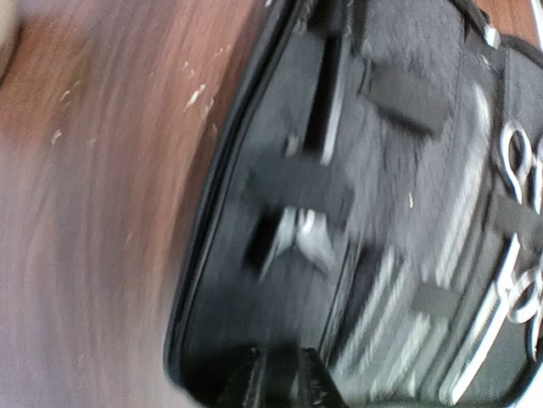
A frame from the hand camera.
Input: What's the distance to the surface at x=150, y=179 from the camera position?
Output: 11.3 cm
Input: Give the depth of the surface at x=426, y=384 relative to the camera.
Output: 11.3 cm
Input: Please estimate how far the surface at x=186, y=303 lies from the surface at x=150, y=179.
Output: 5.3 cm
